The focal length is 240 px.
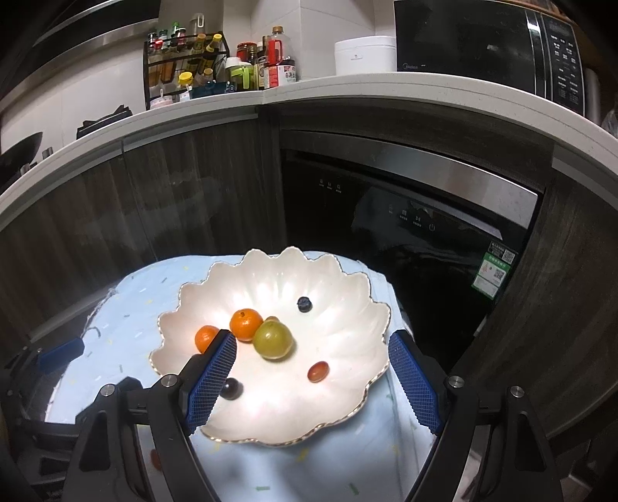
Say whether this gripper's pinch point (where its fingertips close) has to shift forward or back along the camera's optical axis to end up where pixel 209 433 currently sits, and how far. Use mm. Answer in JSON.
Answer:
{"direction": "forward", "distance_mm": 22}

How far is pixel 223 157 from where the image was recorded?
0.537 m

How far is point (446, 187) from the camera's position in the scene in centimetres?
28.3

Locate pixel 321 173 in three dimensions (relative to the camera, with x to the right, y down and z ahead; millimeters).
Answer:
(23, -205, 494)

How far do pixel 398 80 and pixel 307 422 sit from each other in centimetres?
41.9

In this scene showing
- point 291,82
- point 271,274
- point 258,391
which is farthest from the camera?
point 291,82

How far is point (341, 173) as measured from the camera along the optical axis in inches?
17.57

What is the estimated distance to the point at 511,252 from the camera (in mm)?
234

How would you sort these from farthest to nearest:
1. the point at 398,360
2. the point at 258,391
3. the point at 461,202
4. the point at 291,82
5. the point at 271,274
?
the point at 291,82
the point at 271,274
the point at 461,202
the point at 258,391
the point at 398,360

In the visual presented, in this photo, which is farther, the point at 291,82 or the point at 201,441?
the point at 291,82

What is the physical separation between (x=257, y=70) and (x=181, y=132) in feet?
1.240

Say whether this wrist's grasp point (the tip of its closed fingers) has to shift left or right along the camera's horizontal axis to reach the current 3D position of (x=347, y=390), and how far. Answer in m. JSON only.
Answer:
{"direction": "right", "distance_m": 0.037}

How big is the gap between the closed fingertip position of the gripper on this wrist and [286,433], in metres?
0.124

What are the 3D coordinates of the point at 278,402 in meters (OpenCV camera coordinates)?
(-0.036, 0.150, 0.233)

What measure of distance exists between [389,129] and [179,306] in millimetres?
408

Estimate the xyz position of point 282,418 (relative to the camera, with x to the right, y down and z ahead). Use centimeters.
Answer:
(-2.9, 15.9, 21.2)

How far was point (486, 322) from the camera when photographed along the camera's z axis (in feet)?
0.979

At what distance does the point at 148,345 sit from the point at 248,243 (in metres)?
0.473

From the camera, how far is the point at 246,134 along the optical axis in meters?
0.540

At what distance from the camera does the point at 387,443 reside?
0.614ft

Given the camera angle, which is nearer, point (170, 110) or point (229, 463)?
point (229, 463)

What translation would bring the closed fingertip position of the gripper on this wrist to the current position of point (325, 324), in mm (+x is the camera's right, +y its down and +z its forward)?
(18, 42, 190)

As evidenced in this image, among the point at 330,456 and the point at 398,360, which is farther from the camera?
the point at 330,456

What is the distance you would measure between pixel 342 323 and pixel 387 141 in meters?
0.291

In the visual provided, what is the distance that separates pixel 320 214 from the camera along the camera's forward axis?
0.560 metres

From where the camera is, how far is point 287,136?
527mm

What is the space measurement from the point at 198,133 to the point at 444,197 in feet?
1.770
